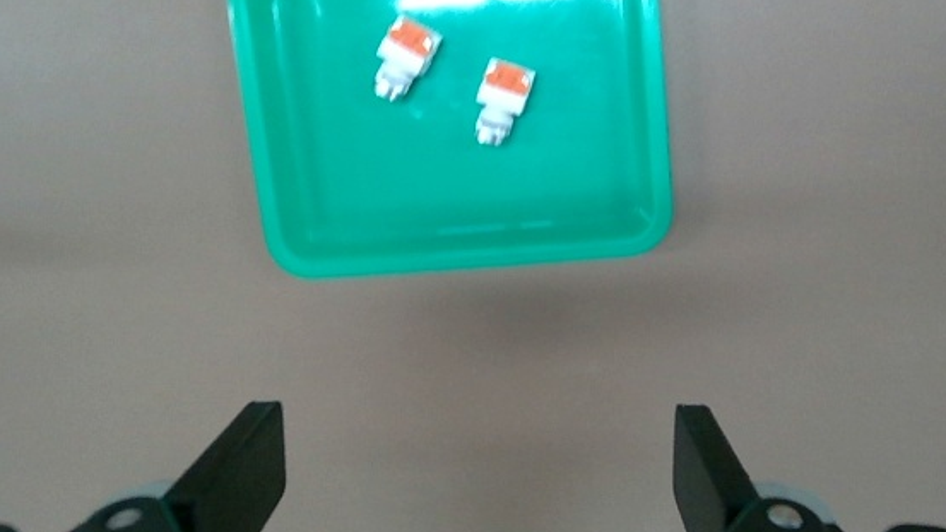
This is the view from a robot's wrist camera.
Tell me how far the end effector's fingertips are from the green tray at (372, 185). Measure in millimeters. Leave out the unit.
420
